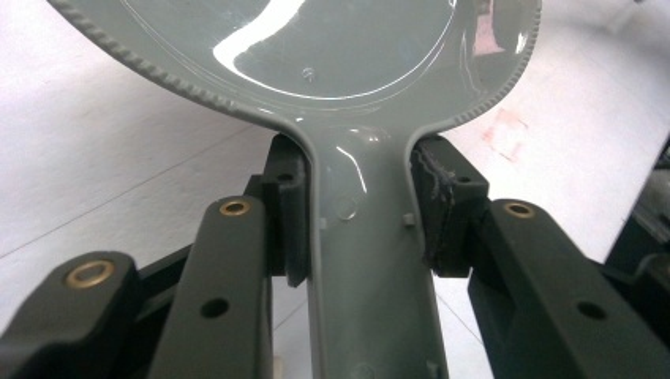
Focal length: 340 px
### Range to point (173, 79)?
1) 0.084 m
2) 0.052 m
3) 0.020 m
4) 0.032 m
1) 0.084 m

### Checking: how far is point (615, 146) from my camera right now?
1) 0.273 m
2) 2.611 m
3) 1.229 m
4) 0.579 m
1) 0.273 m

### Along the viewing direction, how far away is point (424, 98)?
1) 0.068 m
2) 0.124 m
2) 0.124 m

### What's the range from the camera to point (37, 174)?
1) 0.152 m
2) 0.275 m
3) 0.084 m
1) 0.152 m

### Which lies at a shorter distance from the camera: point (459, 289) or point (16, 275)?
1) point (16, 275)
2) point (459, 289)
1) point (16, 275)

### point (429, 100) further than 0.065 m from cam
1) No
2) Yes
2) Yes

